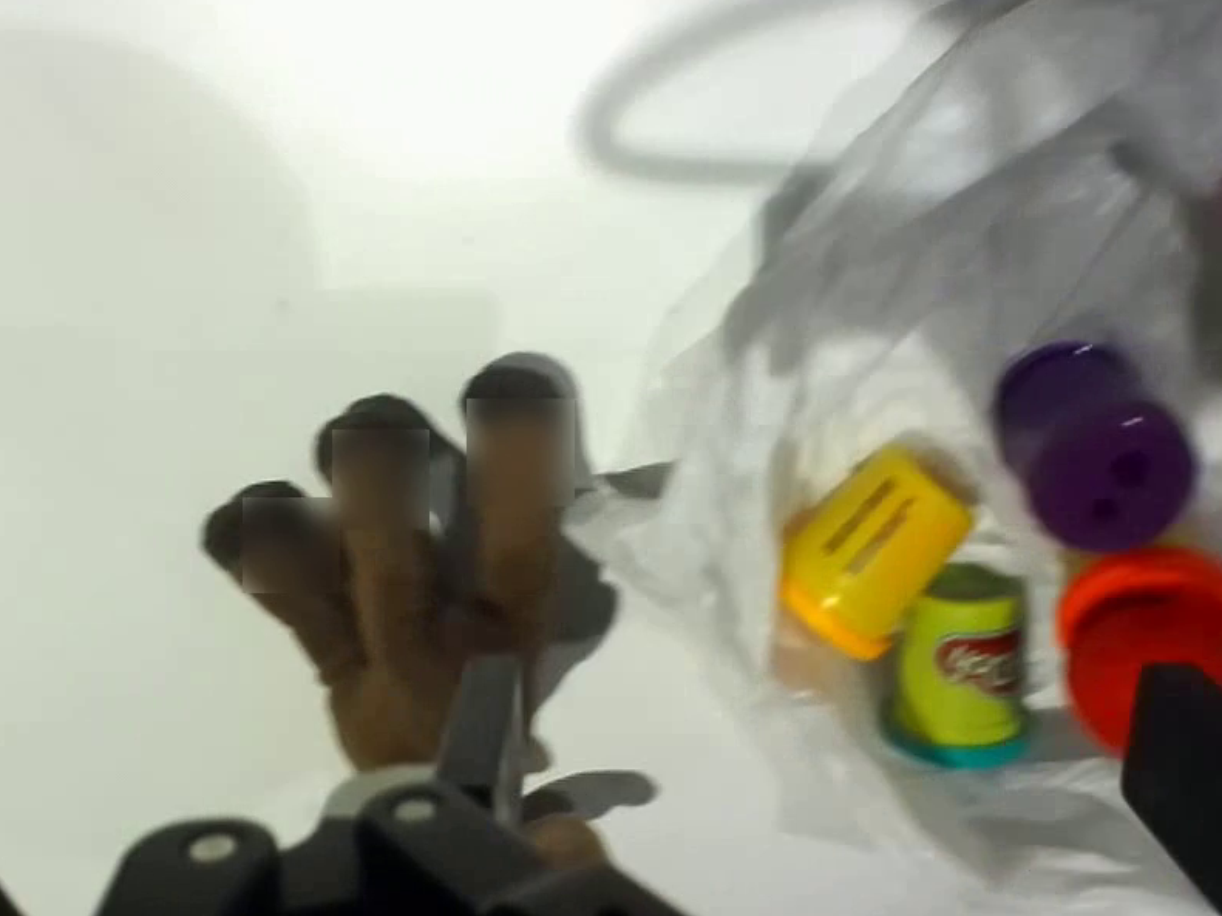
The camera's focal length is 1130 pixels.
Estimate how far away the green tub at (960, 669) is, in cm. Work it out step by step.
Real span ≈ 4.2 cm
Edge pixels: (893, 665), (1026, 665)
Span in pixels = 1026 − 893 = 133 px
Depth = focal length × real span / span in pixels = 1130 × 4.2 / 133 = 35.7 cm
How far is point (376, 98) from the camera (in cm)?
33.1
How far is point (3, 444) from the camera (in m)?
0.397
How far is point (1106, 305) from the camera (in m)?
0.341
